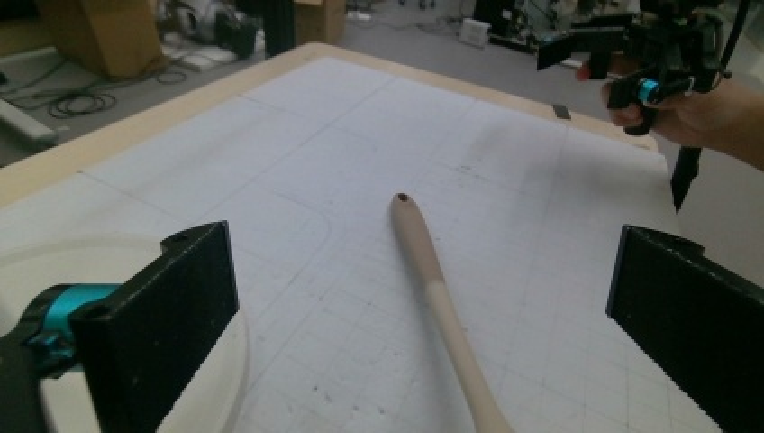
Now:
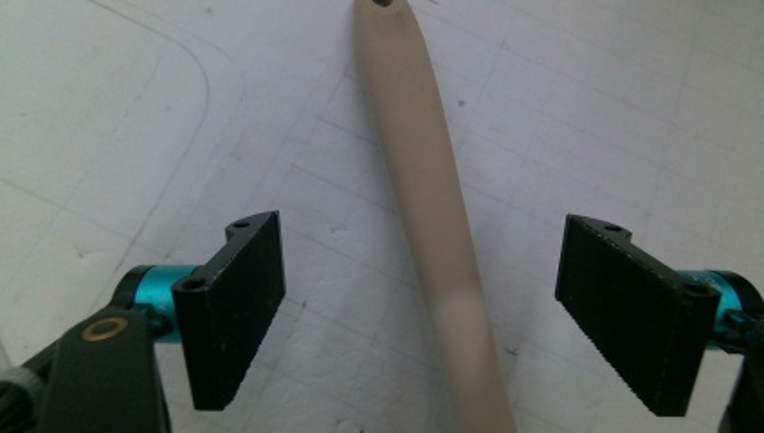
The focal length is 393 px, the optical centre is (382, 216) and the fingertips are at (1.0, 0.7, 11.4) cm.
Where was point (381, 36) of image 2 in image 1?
[403, 209]
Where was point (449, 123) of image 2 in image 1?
[433, 244]
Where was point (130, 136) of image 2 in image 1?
[297, 240]
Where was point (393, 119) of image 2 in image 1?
[409, 234]
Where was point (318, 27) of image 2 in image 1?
[376, 209]
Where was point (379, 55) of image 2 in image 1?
[403, 215]
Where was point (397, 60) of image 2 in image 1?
[410, 216]
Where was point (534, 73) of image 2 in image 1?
[470, 230]
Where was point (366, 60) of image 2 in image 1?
[398, 217]
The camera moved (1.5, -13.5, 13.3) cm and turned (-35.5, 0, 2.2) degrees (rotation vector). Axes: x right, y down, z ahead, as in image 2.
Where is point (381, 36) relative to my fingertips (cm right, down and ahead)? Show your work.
In image 1: (403, 209)
Lens distortion: small
Corrected for the turn = (403, 209) rotated by (35.5, 0, -2.2) degrees = (402, -76)
Parallax in y = -76 - 36 = -112 px
Pixels from centre = -76 - 216 = -292 px
Depth = (focal length * move down - pixels from centre * move ahead) / parallax = (393 * (-13.5) - (-292) * 13.3) / (-112) = (-5305.5 - (-3883.6)) / (-112) = -1421.9 / (-112) = 12.7 cm
Right of the camera = (x - centre x) * depth / focal length = (381 - 382) * 12.7 / 393 = 0.0 cm
Down from the camera = (y - centre y) * depth / focal length = (36 - 216) * 12.7 / 393 = -5.8 cm
Offset = (right, down, depth) - fingertips = (0.0, -5.8, 12.7) - (1.0, 0.7, 11.4) = (-1.0, -6.5, 1.3) cm
Between the fingers? no
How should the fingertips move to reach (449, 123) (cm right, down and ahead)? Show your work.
In image 1: (433, 244)
Lens distortion: small
Corrected for the turn = (433, 244) rotated by (35.5, 0, -2.2) degrees = (438, -27)
Parallax in y = -27 - 123 = -150 px
Pixels from centre = -27 - 216 = -243 px
Depth = (focal length * move down - pixels from centre * move ahead) / parallax = (393 * (-13.5) - (-243) * 13.3) / (-150) = (-5305.5 - (-3231.9)) / (-150) = -2073.6 / (-150) = 13.8 cm
Right of the camera = (x - centre x) * depth / focal length = (449 - 382) * 13.8 / 393 = 2.4 cm
Down from the camera = (y - centre y) * depth / focal length = (123 - 216) * 13.8 / 393 = -3.3 cm
Offset = (right, down, depth) - fingertips = (2.4, -3.3, 13.8) - (1.0, 0.7, 11.4) = (1.4, -4.0, 2.4) cm
Between the fingers? no
